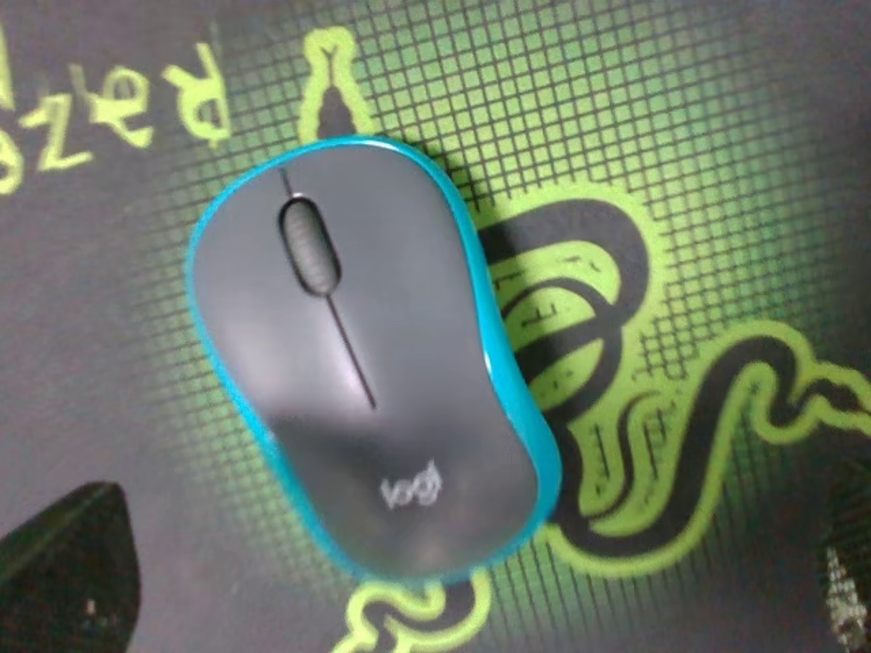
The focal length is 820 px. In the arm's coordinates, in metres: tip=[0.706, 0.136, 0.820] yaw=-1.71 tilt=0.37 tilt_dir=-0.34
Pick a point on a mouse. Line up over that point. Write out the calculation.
Mouse: at (369, 369)
Where the gripper would land: (451, 496)
Gap right in the image ≈ -0.014 m
Gap up in the image ≈ 0.023 m
Image right, in the arm's axes = (cos(yaw), sin(yaw)) = (cos(-1.71), sin(-1.71)) = (-0.139, -0.990)
Image up, in the arm's axes = (-sin(yaw), cos(yaw)) = (0.990, -0.139)
Move = gap right × image right + gap up × image up = -0.014 × (-0.139, -0.990) + 0.023 × (0.990, -0.139) = (0.025, 0.011) m
Target = tip + move = (0.706, 0.136) + (0.025, 0.011) = (0.731, 0.147) m
Distance to move = √(0.025² + 0.011²) = 0.027 m
Lined up already (within 0.02 m)? 0.027 ≥ 0.02, so no
